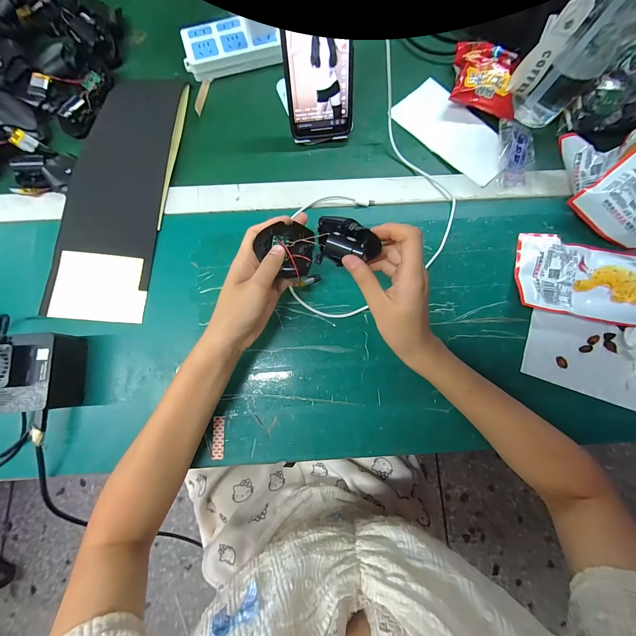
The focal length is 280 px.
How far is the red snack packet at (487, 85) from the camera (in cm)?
40.0
